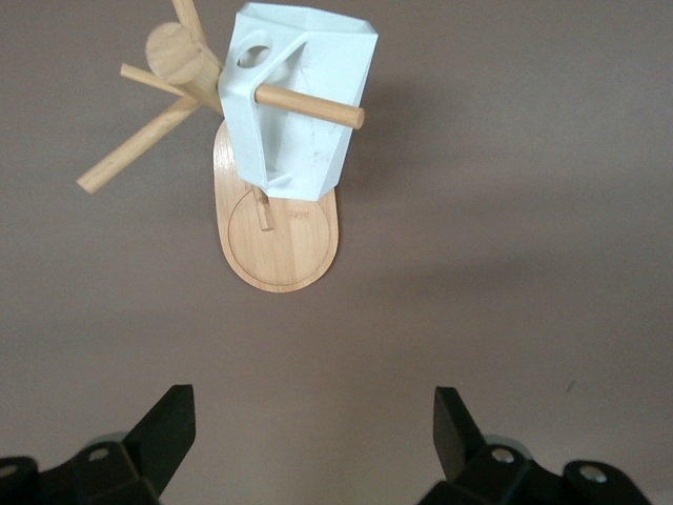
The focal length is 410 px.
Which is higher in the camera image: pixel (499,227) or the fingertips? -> pixel (499,227)
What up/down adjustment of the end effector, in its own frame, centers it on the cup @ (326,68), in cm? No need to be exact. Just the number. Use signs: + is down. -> -15
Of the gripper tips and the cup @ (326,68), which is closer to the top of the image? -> the cup @ (326,68)
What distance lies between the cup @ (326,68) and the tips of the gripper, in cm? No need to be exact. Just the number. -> 16
